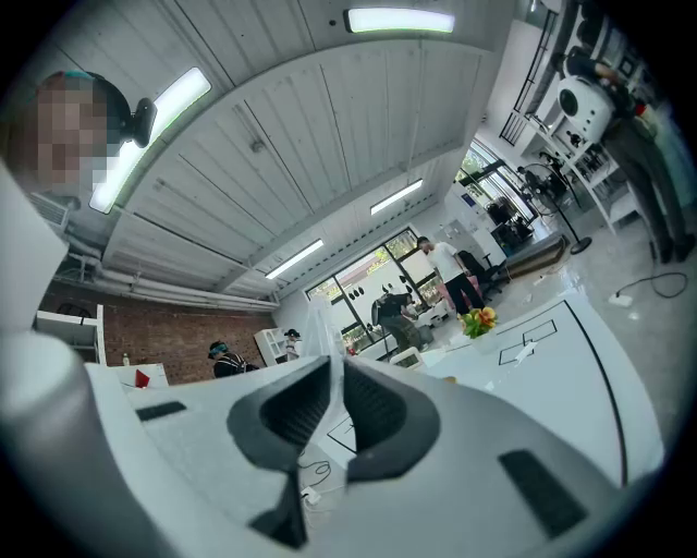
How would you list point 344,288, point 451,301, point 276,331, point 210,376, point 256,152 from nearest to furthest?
point 256,152, point 210,376, point 451,301, point 276,331, point 344,288

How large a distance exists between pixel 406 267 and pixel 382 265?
616 millimetres

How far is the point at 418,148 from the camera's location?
88.25 inches

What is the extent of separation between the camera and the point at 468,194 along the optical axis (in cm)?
360.1

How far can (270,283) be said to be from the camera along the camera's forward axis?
146.58 inches

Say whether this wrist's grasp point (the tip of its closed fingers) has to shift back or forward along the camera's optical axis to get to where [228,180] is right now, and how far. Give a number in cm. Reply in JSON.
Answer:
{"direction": "forward", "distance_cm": 125.0}

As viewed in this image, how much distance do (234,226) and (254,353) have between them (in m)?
2.40

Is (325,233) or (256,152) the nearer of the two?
(256,152)

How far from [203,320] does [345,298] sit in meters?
3.06

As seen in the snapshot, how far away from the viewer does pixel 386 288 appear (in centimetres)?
395.7

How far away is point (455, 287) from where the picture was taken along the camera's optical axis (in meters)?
2.32

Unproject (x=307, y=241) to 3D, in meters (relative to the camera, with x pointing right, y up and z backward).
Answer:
(-0.652, 0.704, -3.103)

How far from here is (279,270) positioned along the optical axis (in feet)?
9.02

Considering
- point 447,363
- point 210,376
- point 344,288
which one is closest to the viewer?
point 447,363

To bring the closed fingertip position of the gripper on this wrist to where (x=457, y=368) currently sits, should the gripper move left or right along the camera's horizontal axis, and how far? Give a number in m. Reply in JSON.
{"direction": "right", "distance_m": 0.365}

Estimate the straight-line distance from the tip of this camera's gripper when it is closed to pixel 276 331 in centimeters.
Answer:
394.0

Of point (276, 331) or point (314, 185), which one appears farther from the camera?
point (276, 331)

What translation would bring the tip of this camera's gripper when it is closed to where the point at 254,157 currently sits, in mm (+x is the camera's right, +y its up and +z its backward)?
(-861, 1254, -1208)

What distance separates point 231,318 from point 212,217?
6.676 ft

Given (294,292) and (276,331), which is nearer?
(276,331)

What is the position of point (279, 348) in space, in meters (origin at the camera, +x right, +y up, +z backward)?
(-1.364, -1.548, -3.343)

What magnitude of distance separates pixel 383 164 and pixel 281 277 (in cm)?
311.9

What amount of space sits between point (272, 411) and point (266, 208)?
7.702ft

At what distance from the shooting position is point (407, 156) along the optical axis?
7.602 ft

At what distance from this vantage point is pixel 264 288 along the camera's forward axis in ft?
12.13

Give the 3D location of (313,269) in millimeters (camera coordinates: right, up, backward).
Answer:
(-741, 213, -4259)

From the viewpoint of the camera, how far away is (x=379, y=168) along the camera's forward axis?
2317 mm
